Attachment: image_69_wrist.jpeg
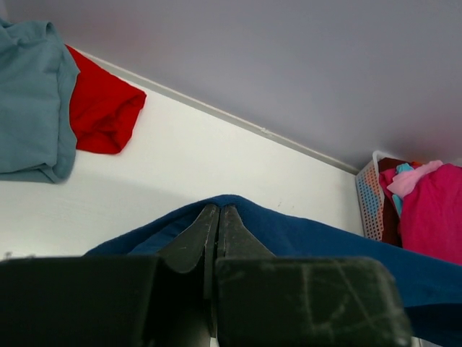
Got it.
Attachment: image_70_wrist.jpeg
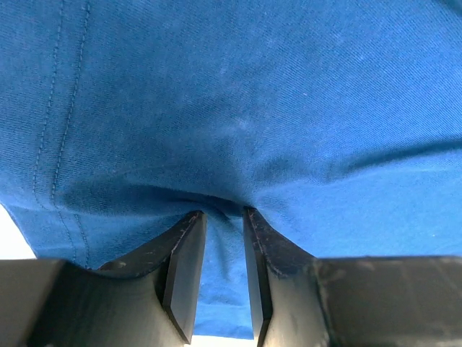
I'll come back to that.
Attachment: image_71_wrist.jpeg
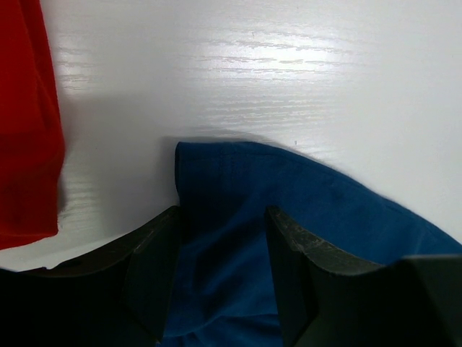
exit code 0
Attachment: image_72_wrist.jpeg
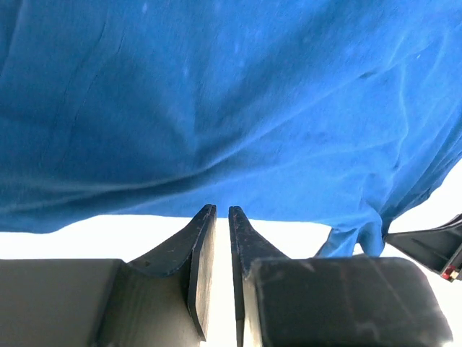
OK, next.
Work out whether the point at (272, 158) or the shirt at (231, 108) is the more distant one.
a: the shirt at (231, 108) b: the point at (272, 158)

b

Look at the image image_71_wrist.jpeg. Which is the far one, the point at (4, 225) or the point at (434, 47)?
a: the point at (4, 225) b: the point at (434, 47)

b

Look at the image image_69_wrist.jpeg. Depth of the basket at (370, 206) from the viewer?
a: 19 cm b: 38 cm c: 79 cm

c

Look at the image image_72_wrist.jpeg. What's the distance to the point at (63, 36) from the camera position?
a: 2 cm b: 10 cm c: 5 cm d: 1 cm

b

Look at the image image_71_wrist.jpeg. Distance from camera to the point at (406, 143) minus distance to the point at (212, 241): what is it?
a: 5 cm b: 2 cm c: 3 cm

c

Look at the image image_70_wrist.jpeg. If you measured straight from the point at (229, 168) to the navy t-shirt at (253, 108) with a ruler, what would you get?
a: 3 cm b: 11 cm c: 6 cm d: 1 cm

a

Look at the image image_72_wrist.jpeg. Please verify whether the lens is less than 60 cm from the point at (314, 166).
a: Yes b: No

a

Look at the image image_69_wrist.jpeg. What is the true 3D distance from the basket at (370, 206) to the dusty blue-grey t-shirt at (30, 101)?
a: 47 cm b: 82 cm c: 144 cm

b

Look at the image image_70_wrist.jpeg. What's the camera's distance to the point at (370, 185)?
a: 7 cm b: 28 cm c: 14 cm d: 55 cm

c

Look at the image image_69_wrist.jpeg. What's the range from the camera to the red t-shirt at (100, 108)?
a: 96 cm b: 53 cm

b

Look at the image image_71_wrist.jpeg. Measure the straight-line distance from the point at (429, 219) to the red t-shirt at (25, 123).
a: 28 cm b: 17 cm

a

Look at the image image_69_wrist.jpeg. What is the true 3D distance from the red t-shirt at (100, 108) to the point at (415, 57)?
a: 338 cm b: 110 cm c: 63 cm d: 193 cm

c

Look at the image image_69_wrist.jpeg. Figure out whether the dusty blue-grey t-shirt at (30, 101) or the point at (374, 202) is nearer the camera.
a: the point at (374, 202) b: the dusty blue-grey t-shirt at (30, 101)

b

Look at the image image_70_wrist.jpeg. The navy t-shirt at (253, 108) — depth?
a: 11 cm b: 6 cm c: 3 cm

a

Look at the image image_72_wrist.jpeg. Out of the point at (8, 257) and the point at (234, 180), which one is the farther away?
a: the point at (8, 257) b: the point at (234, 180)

b

